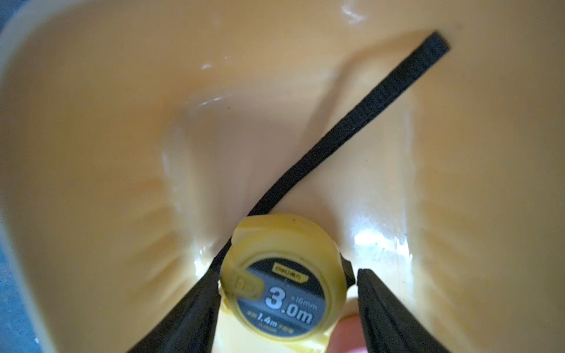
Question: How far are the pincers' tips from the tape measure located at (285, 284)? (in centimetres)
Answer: 0.8 centimetres

